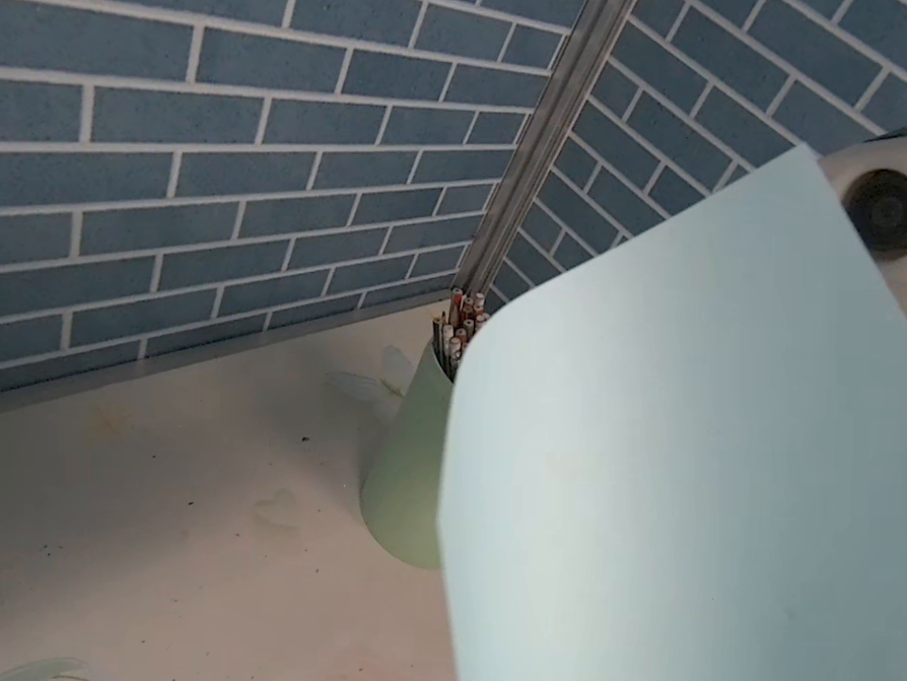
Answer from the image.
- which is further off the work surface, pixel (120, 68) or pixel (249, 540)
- Pixel (120, 68).
